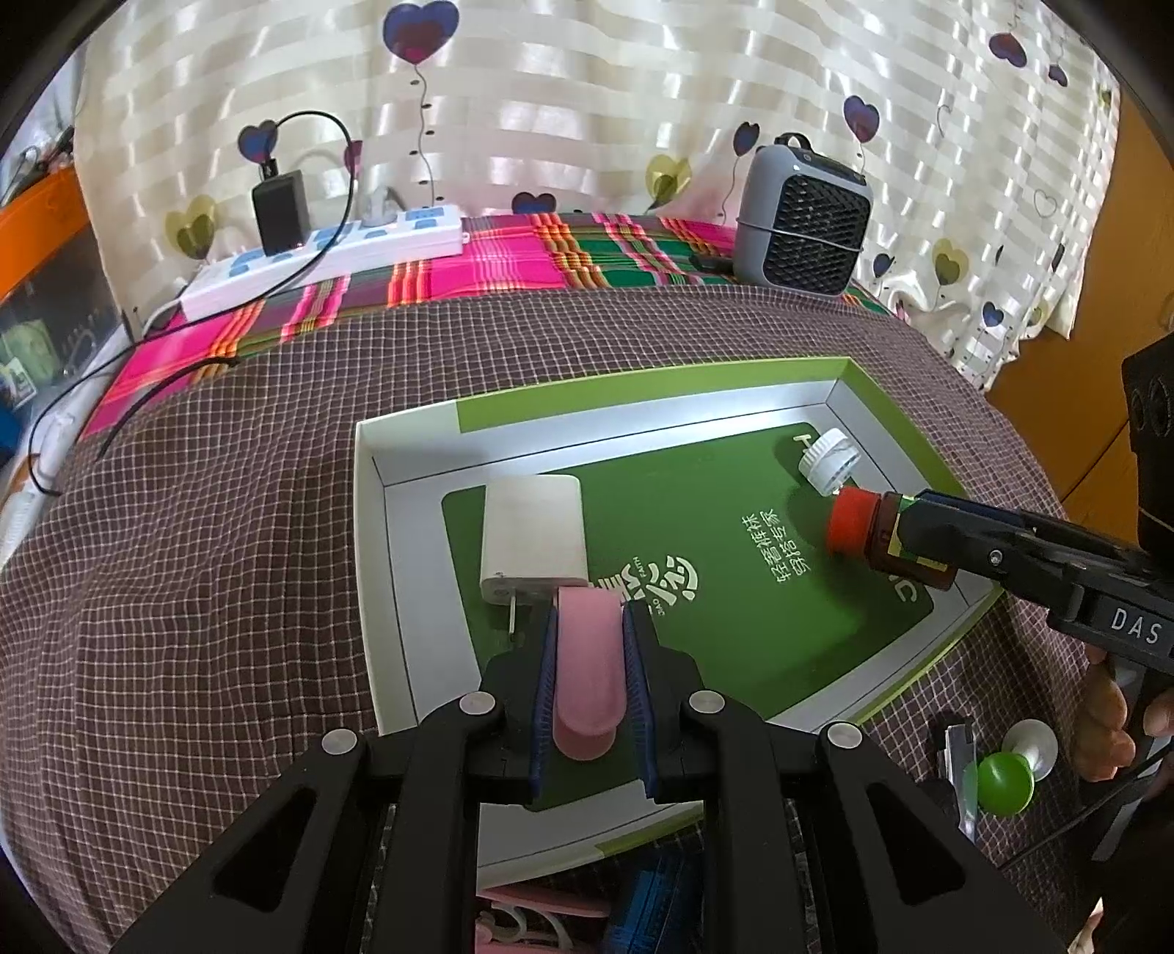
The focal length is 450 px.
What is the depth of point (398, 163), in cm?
30.4
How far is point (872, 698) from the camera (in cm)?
13.0
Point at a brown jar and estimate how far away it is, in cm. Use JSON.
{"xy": [881, 533], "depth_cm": 13.8}
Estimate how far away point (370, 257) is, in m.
0.29
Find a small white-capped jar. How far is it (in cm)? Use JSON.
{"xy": [830, 459], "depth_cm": 17.3}
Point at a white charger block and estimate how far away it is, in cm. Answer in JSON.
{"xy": [533, 540], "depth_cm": 13.7}
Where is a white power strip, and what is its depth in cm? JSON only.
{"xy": [337, 255], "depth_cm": 27.5}
